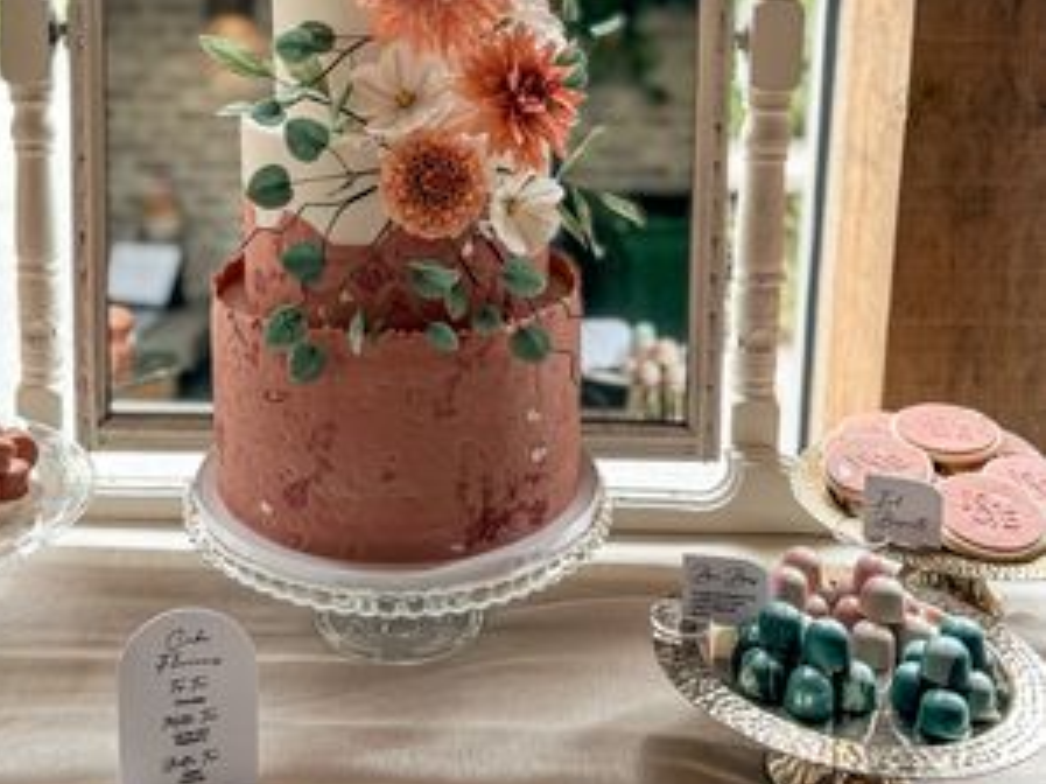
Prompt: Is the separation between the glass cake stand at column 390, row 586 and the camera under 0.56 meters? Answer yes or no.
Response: No

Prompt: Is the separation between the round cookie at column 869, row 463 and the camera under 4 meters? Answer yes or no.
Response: Yes

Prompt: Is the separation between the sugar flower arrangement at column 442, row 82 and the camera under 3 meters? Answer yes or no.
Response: Yes

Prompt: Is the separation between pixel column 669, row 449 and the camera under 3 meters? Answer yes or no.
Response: Yes

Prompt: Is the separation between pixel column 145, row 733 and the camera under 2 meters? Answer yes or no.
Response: Yes

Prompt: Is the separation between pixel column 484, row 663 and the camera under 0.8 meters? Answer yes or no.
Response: No

